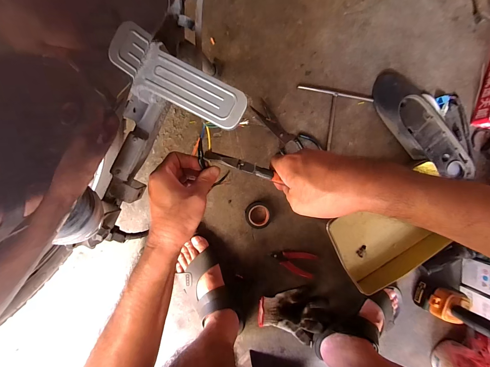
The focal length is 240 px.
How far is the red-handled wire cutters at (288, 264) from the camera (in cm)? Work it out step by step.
Edges: (271, 254), (312, 277)
Real size ≈ 11.5 cm
Apparent size = √((312 − 271)² + (277 − 254)²) = 47 px
Distance from the camera = focal length × real size / apparent size = 240 × 11.5 / 47 = 58.7 cm
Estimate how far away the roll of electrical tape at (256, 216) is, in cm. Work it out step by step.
Edges: (257, 201), (257, 228)
Real size ≈ 6.4 cm
Apparent size = 228 − 201 = 27 px
Distance from the camera = focal length × real size / apparent size = 240 × 6.4 / 27 = 56.9 cm
